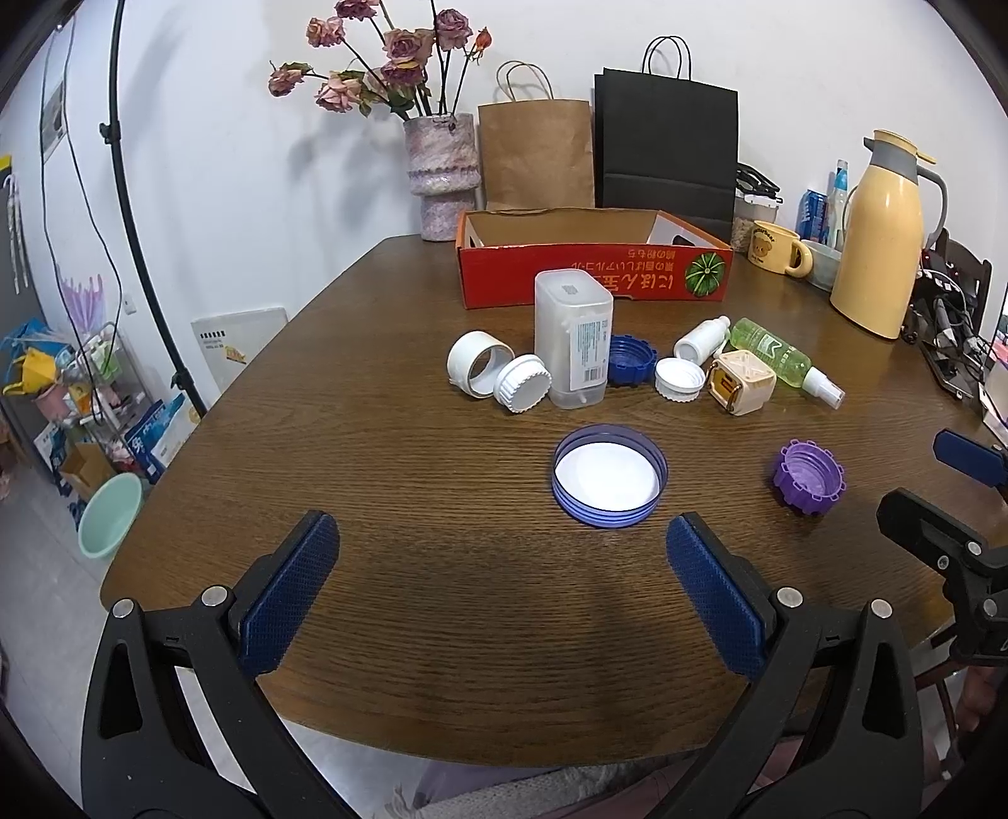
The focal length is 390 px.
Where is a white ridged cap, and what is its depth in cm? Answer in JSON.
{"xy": [523, 382], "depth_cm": 24.7}
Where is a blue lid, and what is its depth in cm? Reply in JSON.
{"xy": [631, 356], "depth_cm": 29.7}
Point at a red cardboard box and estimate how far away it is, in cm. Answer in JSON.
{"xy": [642, 254], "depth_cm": 37.5}
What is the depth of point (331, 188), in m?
0.690
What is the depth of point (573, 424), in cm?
25.9
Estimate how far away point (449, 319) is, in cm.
39.6
